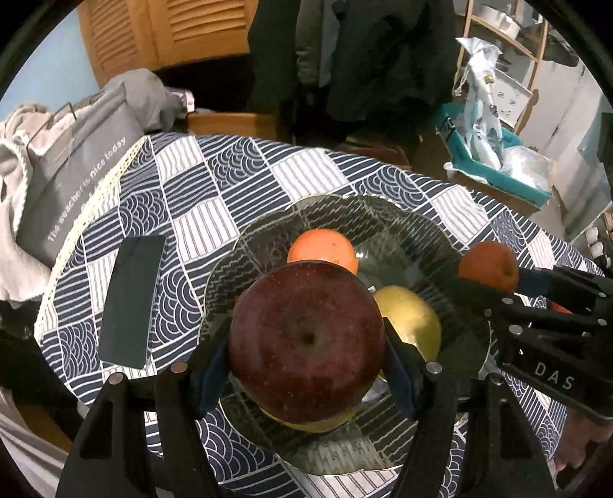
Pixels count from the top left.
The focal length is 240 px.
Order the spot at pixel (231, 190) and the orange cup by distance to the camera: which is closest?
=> not in view
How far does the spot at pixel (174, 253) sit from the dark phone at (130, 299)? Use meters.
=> 0.075
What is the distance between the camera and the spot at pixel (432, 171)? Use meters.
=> 0.491
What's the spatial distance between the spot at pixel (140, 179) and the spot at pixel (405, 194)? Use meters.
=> 0.374
